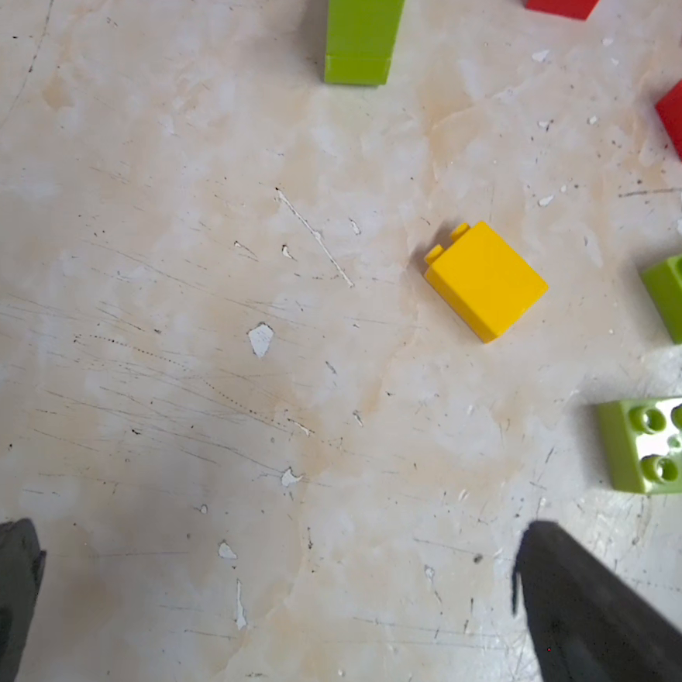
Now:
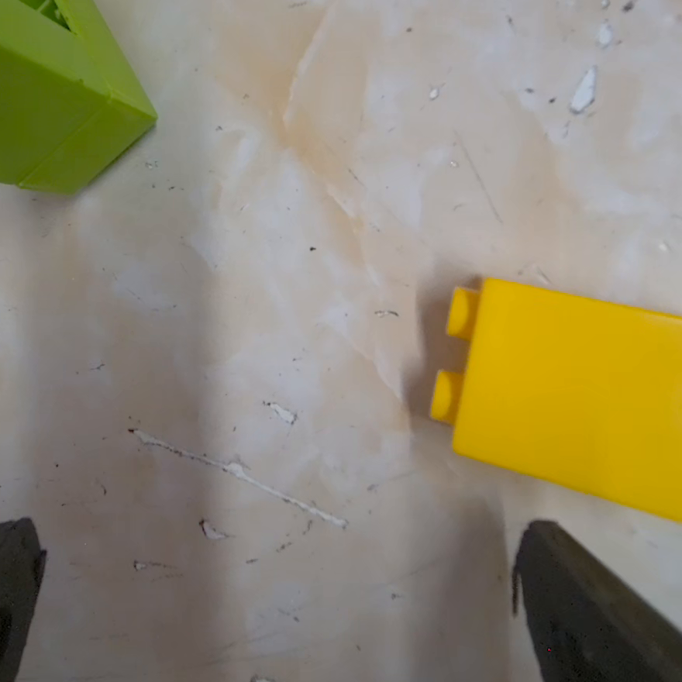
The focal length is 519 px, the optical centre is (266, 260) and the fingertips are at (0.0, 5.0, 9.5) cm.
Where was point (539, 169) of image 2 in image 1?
[515, 212]
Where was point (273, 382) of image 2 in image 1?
[359, 214]
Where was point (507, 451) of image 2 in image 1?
[450, 277]
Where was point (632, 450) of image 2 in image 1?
[494, 302]
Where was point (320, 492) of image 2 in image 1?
[350, 267]
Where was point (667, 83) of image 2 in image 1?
[573, 218]
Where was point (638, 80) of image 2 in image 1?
[565, 210]
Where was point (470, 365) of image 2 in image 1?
[453, 245]
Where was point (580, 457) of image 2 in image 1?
[477, 297]
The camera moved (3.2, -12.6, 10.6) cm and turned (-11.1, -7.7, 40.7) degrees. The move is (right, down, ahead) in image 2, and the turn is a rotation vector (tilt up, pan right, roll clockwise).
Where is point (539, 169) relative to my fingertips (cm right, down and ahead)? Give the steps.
Match in image 1: (515, 212)
Lens distortion: small
Corrected for the turn = (515, 212) rotated by (11.1, 7.7, -40.7) degrees = (478, -94)
Disparity in y = -94 − 169 = -263 px
Pixels from centre = -94 − 260 = -354 px
Depth = (focal length × move down − pixels from centre × move ahead) / disparity = (519 × (-12.6) − (-354) × 10.6) / (-263) = (-6539.4 − (-3752.4)) / (-263) = -2787 / (-263) = 10.6 cm
Right of the camera ≈ 5.6 cm
Down from the camera ≈ -1.7 cm
Offset = (right, down, depth) − fingertips = (5.6, -1.7, 10.6) − (0.0, 5.0, 9.5) = (5.6, -6.7, 1.1) cm
Between the fingers? no
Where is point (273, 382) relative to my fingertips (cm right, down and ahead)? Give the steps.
Match in image 1: (359, 214)
Lens distortion: small
Corrected for the turn = (359, 214) rotated by (11.1, 7.7, -40.7) degrees = (340, 36)
Disparity in y = 36 − 382 = -346 px
Pixels from centre = 36 − 260 = -224 px
Depth = (focal length × move down − pixels from centre × move ahead) / disparity = (519 × (-12.6) − (-224) × 10.6) / (-346) = (-6539.4 − (-2374.4)) / (-346) = -4165 / (-346) = 12.0 cm
Right of the camera = (x − centre x) × depth / focal length = (273 − 266) × 12.0 / 519 = 0.2 cm
Down from the camera = (y − centre y) × depth / focal length = (382 − 260) × 12.0 / 519 = 2.8 cm
Offset = (right, down, depth) − fingertips = (0.2, 2.8, 12.0) − (0.0, 5.0, 9.5) = (0.2, -2.2, 2.5) cm
Between the fingers? no
